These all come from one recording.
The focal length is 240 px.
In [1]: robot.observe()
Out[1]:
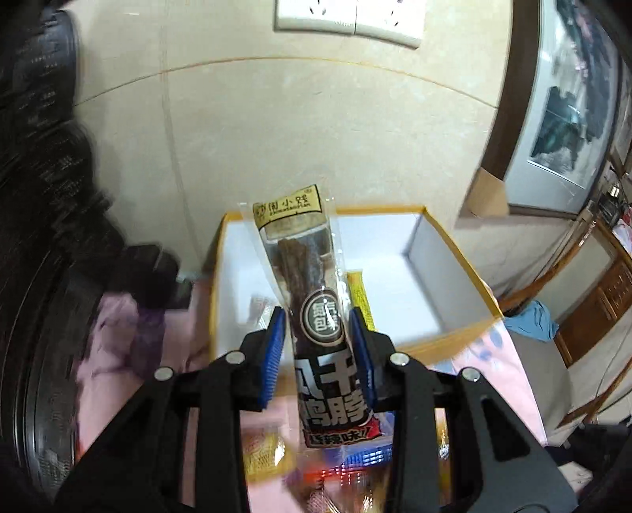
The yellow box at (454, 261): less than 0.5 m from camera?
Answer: yep
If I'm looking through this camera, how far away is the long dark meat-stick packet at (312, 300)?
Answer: approximately 0.118 m
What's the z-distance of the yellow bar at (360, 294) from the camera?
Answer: approximately 0.367 m
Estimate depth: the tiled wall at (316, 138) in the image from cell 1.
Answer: approximately 0.278 m
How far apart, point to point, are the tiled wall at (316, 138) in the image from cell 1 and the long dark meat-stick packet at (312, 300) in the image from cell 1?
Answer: approximately 0.229 m
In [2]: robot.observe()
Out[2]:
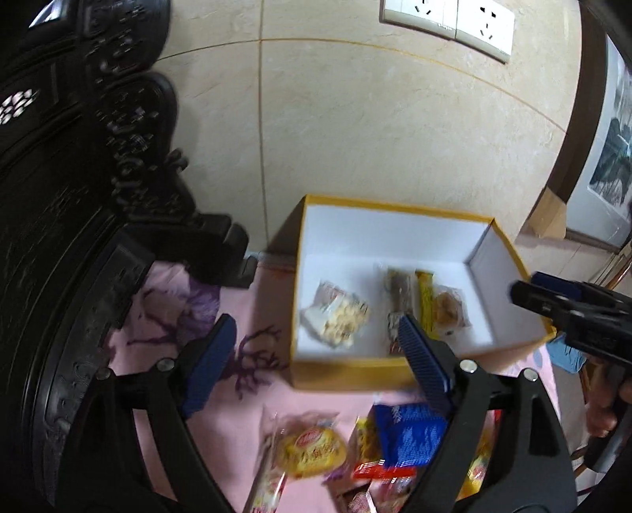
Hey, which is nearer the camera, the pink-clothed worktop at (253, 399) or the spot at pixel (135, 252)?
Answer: the pink-clothed worktop at (253, 399)
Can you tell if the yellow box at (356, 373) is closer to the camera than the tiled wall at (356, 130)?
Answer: yep
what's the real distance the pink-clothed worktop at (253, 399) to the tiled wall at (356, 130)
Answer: approximately 0.340 m
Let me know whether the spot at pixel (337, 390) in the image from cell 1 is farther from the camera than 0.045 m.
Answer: yep
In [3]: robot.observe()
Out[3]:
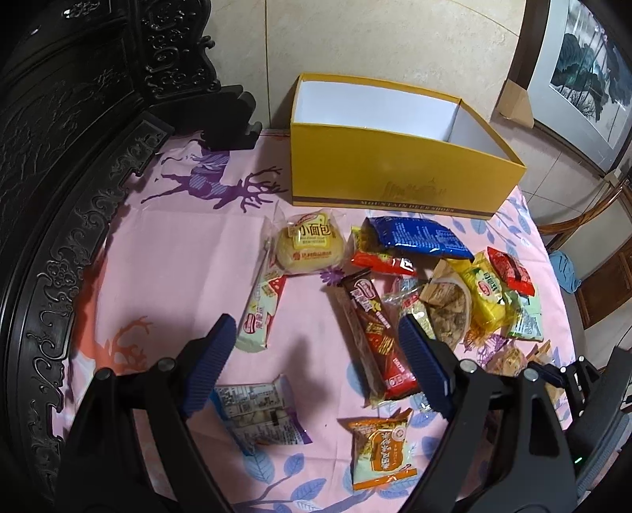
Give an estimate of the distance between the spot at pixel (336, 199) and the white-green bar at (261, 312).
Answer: approximately 0.168 m
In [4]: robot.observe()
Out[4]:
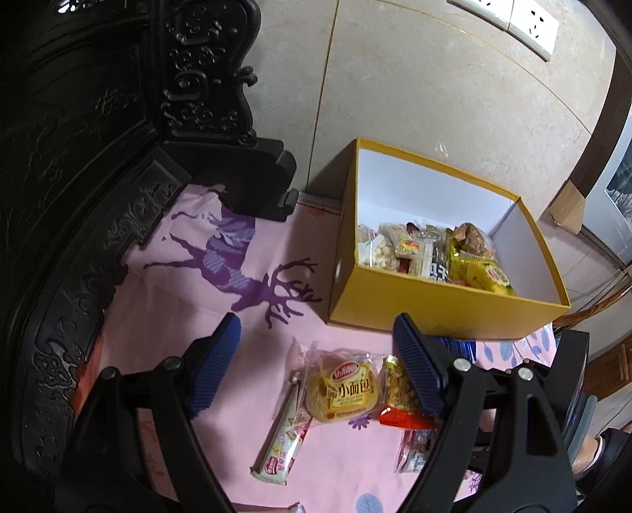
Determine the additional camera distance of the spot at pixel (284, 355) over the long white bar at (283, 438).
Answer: approximately 0.065 m
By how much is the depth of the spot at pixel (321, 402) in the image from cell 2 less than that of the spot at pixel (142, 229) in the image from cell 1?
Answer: 0.072 m
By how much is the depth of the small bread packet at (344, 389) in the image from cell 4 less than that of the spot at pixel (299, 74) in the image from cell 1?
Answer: 0.039 m
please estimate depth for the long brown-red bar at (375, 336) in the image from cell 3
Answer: approximately 0.187 m
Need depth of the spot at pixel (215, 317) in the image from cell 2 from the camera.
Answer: approximately 0.311 m
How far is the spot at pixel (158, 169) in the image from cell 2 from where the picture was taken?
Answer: approximately 0.215 m
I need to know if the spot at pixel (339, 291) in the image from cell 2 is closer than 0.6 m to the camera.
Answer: yep
